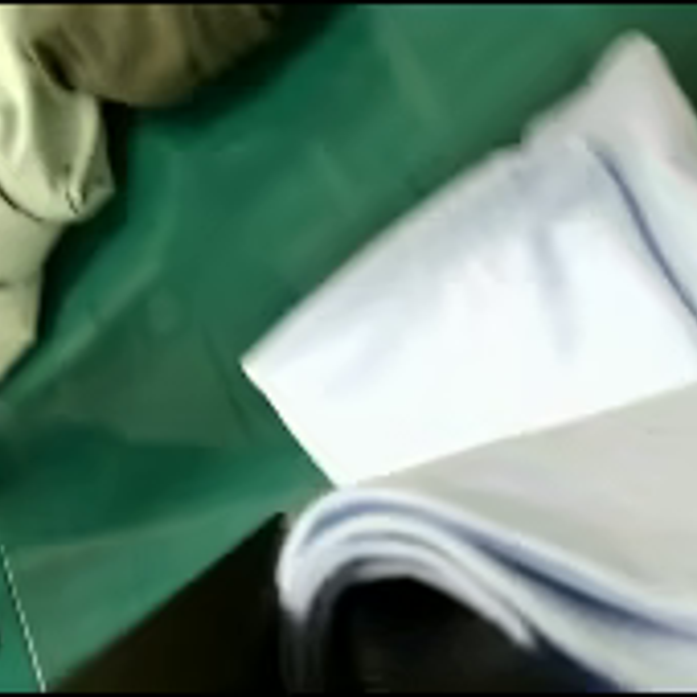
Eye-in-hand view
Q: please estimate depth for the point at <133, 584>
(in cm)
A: 47.8 cm.
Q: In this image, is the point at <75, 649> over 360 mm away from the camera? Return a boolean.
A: True
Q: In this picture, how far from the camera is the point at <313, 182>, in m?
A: Estimated at 0.457 m.
